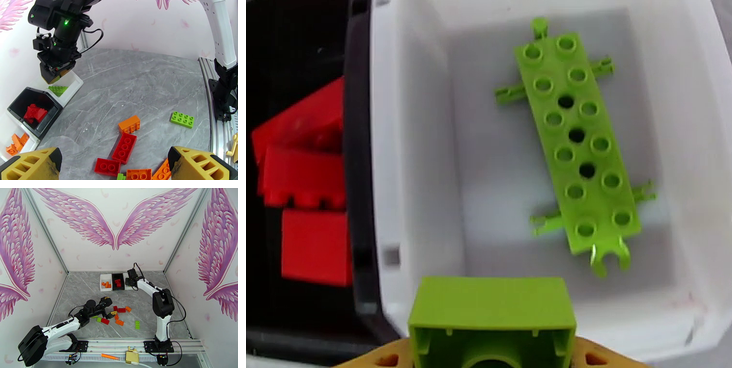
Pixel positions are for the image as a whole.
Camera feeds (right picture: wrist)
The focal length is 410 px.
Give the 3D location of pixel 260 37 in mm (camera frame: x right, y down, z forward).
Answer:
(-120, -74, 176)

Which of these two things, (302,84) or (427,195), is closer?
(427,195)

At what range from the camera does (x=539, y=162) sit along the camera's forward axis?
0.191 meters

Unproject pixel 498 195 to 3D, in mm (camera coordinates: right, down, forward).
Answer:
(5, 6, 192)

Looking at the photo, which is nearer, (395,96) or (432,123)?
(395,96)

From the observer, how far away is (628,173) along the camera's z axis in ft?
0.600

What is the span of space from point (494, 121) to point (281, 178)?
4.10 inches

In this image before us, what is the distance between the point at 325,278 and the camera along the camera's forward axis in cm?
16.8

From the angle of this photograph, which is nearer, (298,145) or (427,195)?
(427,195)

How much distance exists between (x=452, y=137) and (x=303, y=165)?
70mm

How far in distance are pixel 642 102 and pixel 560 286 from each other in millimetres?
132

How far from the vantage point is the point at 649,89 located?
182 mm

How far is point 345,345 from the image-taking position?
153mm

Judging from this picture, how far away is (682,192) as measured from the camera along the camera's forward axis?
0.517 ft

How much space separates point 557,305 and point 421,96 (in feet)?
0.321

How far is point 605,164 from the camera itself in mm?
166

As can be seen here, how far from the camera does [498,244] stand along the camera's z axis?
0.621 feet
